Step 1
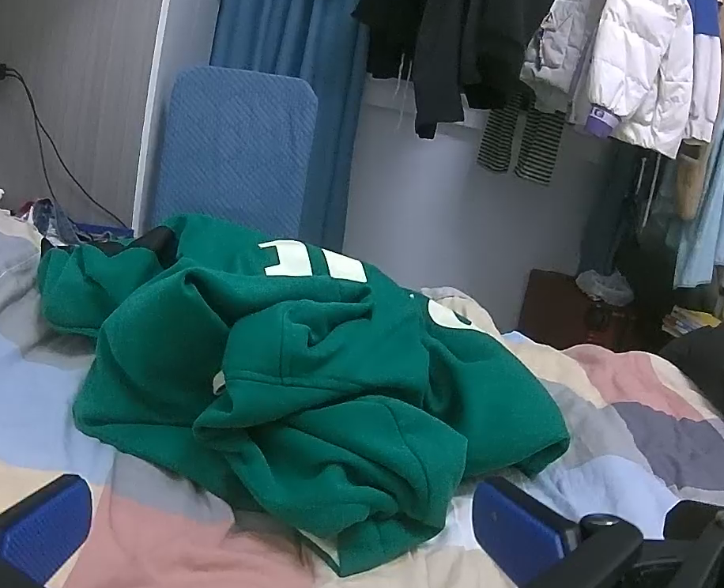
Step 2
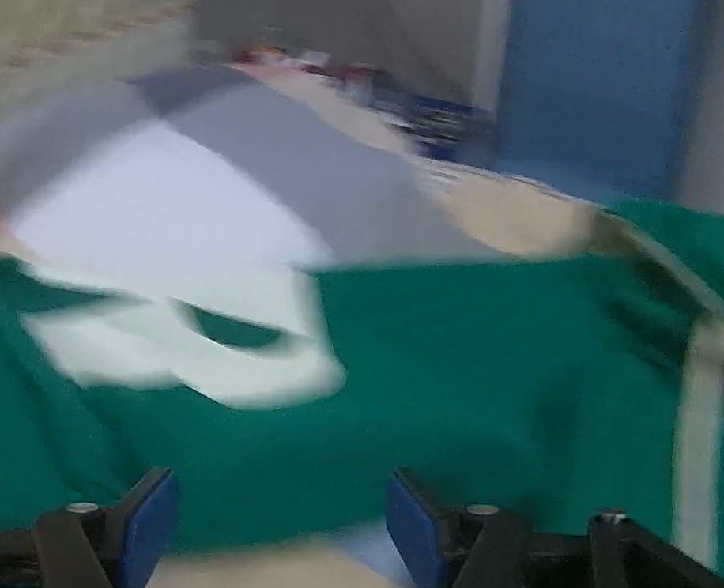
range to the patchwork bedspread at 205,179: 451 mm
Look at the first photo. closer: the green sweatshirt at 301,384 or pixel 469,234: the green sweatshirt at 301,384
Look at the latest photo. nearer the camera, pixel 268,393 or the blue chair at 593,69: pixel 268,393
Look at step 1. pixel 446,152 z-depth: 2307 mm
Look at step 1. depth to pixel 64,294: 583 mm
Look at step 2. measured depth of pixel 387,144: 639 mm
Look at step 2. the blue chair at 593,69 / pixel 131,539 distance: 1194 mm
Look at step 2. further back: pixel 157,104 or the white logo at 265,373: pixel 157,104
